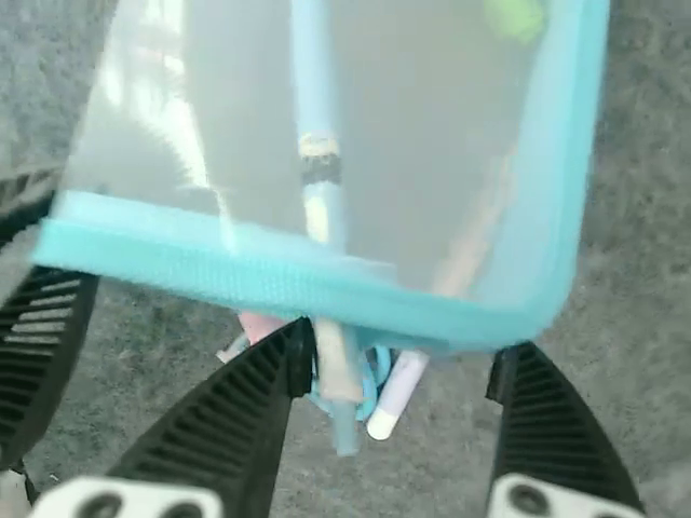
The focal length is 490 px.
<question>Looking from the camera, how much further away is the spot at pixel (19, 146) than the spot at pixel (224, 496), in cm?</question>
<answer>12.7 cm.</answer>
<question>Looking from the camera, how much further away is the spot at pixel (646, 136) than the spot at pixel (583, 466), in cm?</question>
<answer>11.3 cm.</answer>
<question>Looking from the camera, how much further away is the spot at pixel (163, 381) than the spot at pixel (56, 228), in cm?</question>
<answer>9.8 cm.</answer>
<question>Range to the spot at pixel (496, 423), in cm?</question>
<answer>22.7 cm.</answer>
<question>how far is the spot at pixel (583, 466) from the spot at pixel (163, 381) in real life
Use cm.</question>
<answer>19.2 cm.</answer>
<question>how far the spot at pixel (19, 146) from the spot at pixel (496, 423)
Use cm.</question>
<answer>24.1 cm.</answer>
